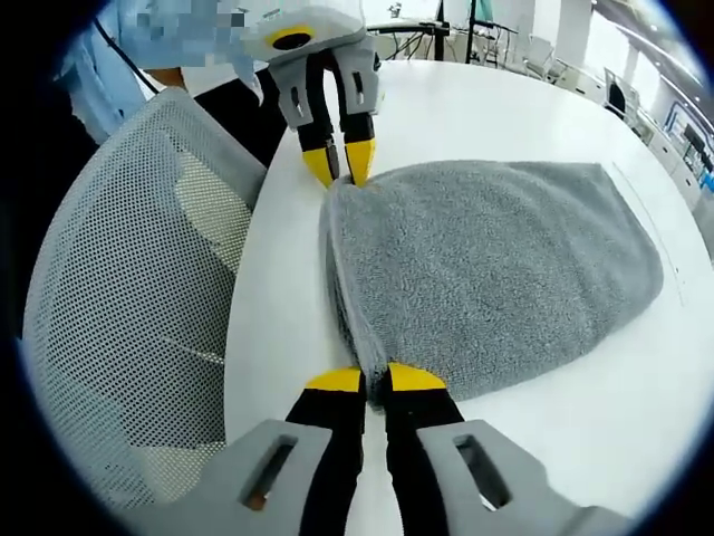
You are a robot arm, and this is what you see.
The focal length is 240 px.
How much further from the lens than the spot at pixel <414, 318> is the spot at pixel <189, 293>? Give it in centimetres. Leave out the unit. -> 2.5
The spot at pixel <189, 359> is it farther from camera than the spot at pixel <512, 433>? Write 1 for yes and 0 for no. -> 1
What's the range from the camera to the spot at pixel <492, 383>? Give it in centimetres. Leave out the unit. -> 11.3
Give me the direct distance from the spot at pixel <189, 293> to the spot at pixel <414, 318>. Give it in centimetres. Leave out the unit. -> 18.4
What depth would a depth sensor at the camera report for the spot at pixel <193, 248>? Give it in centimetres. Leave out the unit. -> 17.1
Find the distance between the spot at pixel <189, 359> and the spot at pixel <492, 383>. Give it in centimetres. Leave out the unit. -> 22.5
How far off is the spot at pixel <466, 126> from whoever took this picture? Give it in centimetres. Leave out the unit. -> 25.1
